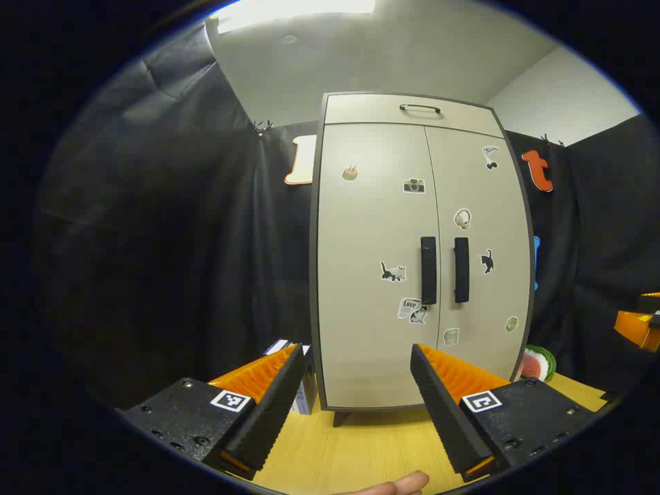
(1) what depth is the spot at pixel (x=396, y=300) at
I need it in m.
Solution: Approximately 0.402 meters.
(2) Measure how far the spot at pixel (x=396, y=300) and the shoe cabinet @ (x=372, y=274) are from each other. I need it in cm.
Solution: My estimate is 7.5 centimeters.
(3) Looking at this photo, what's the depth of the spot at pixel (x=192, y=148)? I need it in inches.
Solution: About 19.7 inches from the camera.
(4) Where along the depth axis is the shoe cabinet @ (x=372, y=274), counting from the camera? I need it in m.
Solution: 0.412 meters.
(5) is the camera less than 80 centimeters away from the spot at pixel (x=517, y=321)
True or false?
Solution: true
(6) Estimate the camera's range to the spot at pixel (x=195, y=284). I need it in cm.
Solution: Approximately 58.1 centimeters.
